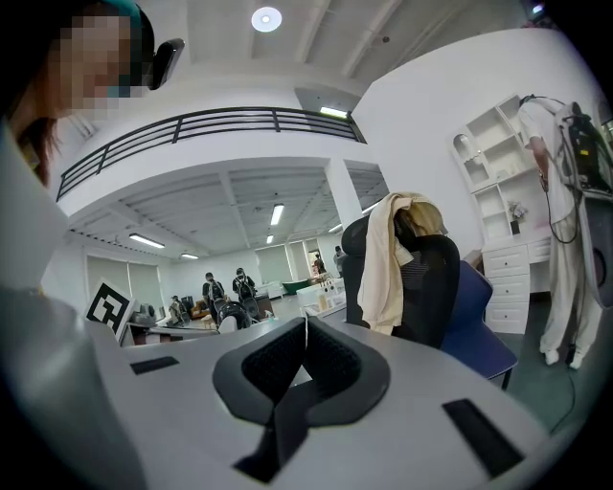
### Distance, the garment near 387,257 to the chair near 436,286?
Somewhere around 14.6 centimeters.

### What's the distance from my viewpoint to pixel 373,299?
It's roughly 40.1 centimeters from the lens.

### Checking: how far is pixel 309,127 from pixel 397,316?
Close to 285.8 centimeters.

### Please tell me the depth of the garment near 387,257 as seen from the camera.
Roughly 35.6 centimeters from the viewpoint.

### At what distance from the camera does the chair near 436,286 appear?
28.1 centimeters from the camera.

### How far is it from pixel 382,167 over to pixel 310,148?
Roughly 123.6 centimeters.

### How far apart are pixel 422,190 and pixel 373,299 in real space, point to point?
About 199.1 centimeters.

### Judge whether pixel 422,190 lies more than 79 centimeters away from the camera.
yep

